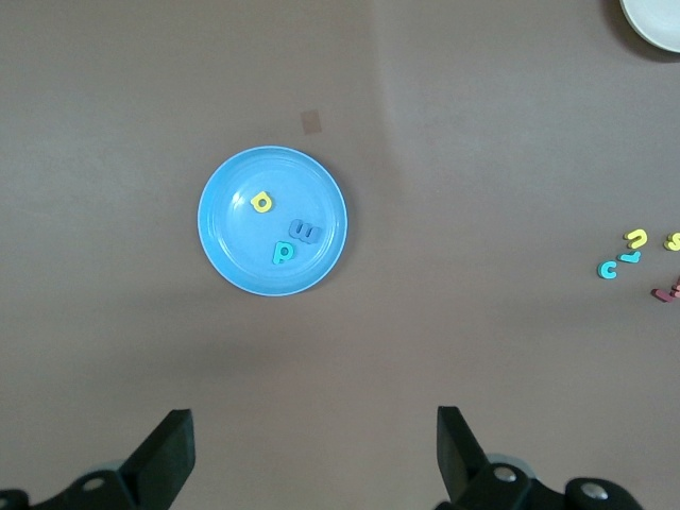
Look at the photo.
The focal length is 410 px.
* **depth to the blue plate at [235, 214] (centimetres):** 55.9
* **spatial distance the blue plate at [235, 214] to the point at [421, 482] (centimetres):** 48.5
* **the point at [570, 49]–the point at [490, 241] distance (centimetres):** 27.0
